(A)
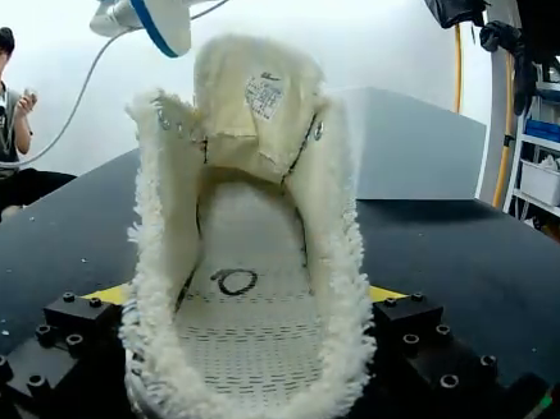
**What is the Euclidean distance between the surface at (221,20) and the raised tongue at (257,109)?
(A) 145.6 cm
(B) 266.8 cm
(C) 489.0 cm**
A

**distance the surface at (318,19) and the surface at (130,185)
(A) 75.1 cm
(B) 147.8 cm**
B

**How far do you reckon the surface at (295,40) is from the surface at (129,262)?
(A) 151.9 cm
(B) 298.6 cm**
A

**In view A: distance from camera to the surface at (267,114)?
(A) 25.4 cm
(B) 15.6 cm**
B

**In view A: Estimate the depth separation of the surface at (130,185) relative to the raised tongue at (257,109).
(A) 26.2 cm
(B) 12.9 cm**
B

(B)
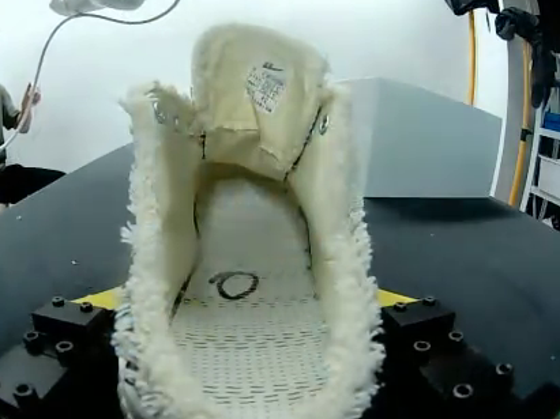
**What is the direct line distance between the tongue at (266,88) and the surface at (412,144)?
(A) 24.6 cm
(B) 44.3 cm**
A

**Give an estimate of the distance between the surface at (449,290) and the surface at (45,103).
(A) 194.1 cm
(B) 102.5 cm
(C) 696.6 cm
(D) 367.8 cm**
A

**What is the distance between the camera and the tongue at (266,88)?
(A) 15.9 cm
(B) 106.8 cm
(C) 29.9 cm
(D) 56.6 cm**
A

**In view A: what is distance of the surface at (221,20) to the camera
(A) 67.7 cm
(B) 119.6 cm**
B

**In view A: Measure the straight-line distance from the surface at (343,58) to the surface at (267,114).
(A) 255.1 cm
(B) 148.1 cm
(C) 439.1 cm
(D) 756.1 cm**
B

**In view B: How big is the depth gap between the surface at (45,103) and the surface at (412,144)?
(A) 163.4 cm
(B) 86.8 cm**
B

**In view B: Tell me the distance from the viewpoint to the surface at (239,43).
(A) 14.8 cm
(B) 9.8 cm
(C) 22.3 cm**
A

